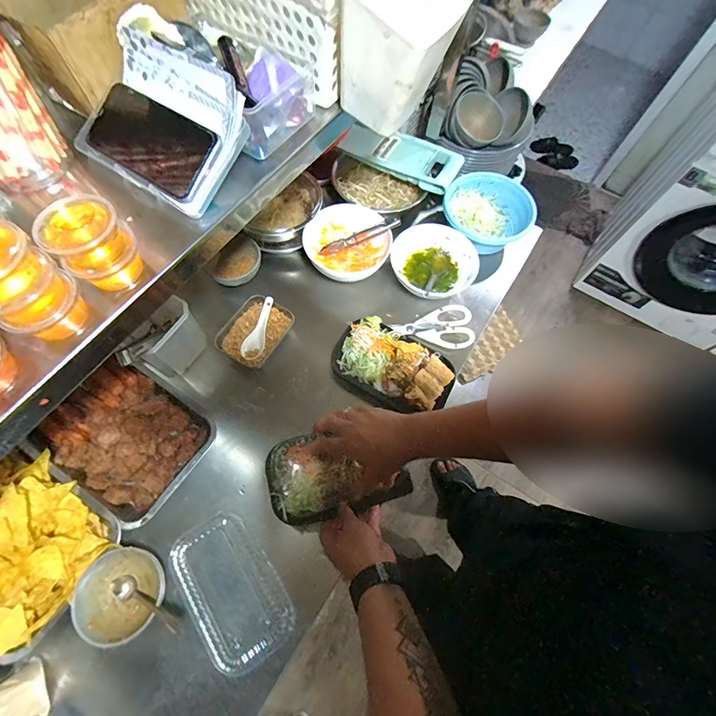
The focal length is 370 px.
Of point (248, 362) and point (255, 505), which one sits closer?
point (255, 505)

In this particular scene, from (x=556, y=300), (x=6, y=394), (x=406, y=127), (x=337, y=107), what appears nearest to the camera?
(x=6, y=394)

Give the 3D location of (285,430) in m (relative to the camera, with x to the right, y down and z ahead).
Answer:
(-0.143, 0.143, 0.734)

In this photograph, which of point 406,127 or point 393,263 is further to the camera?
point 406,127

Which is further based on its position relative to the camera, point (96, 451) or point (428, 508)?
point (428, 508)

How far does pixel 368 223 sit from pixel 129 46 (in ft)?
1.550

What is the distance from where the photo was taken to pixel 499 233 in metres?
0.849

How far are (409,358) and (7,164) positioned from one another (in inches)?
22.30

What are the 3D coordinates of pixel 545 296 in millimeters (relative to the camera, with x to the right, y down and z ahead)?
(936, -309, 1874)

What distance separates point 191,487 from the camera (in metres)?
0.620

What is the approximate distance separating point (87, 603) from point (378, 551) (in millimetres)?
406

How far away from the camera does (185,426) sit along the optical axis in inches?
25.34

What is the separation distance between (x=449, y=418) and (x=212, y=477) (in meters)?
0.405

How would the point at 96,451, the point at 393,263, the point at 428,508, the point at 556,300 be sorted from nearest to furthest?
1. the point at 96,451
2. the point at 393,263
3. the point at 428,508
4. the point at 556,300

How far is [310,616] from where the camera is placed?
56.6 cm

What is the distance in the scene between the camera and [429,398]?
2.149 ft

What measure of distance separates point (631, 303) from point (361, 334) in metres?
1.547

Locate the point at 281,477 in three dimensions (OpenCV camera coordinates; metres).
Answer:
(-0.124, 0.192, 0.602)

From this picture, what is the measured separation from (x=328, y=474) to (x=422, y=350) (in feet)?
0.928

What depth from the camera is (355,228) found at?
783 mm

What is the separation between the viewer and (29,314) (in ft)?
0.970

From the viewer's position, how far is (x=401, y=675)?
0.366 metres

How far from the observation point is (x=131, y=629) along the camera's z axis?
1.721ft
